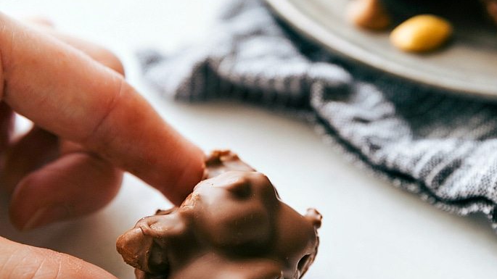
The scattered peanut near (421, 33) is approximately 1.0 centimeters in width.
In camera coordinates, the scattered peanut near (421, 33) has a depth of 34.8 centimeters.
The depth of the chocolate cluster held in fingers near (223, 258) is 26.5 centimeters.
